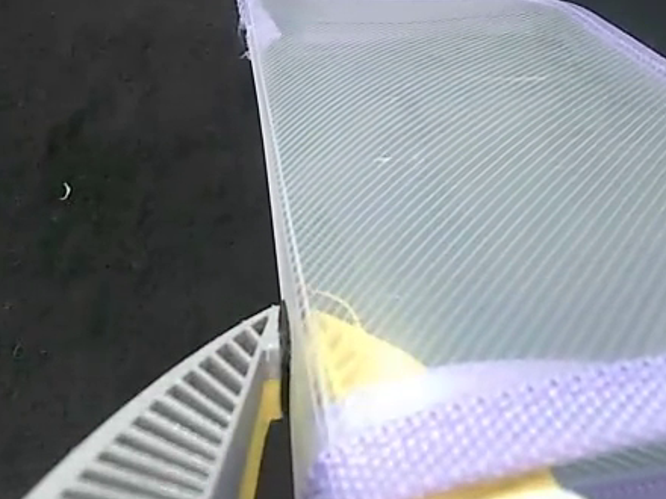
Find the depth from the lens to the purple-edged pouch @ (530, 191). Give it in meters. 0.224 meters
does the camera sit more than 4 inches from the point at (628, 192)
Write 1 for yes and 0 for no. 1
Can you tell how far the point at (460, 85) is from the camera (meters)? 0.250 meters
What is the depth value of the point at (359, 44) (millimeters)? 259 millimeters
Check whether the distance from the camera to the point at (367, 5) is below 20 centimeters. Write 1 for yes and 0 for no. 0
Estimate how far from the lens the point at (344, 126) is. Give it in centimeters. 23.3 centimeters
